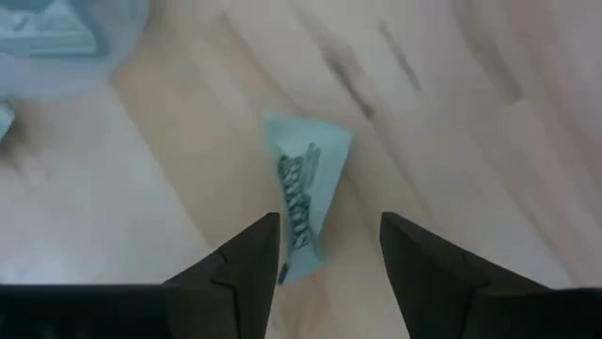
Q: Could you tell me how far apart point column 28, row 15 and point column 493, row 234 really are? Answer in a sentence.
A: The real-world distance between point column 28, row 15 and point column 493, row 234 is approximately 189 mm.
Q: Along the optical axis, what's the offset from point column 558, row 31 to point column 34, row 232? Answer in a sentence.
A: The distance from the camera to point column 34, row 232 exceeds that to point column 558, row 31 by 22 mm.
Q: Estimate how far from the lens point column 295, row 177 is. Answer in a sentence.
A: The image puts point column 295, row 177 at a depth of 106 mm.
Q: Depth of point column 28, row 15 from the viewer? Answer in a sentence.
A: The depth of point column 28, row 15 is 111 mm.
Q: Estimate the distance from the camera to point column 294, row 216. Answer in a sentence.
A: The range from the camera to point column 294, row 216 is 106 mm.
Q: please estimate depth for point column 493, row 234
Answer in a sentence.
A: Seen from the camera, point column 493, row 234 lies at a depth of 111 mm.
